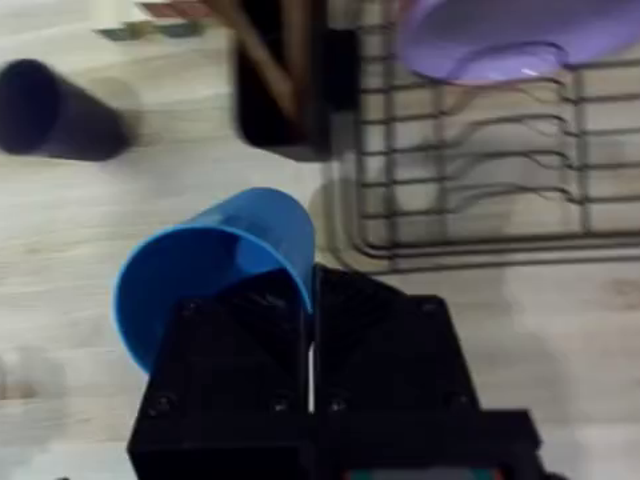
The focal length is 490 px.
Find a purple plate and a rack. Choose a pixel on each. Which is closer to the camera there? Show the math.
Purple plate: pixel (471, 40), depth ≈ 36.4 cm
Rack: pixel (556, 168), depth ≈ 40.3 cm
Comparison: 36.4 < 40.3
Closer to the camera: purple plate
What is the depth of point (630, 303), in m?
0.39
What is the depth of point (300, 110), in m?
0.35
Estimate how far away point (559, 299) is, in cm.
40.2
